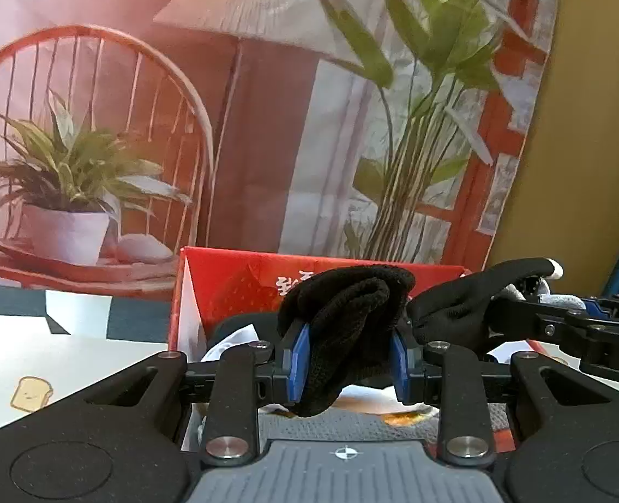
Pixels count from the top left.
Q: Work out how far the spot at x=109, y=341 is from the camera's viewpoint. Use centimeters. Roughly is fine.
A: 39
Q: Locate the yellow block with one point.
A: not in the image
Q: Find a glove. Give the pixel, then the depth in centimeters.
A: x=349, y=331, 13 cm
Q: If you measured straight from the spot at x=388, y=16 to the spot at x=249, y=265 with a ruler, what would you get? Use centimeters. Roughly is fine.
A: 38
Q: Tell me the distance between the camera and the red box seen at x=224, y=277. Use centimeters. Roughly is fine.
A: 36
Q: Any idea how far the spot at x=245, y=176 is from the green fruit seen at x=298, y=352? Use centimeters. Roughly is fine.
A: green fruit not found
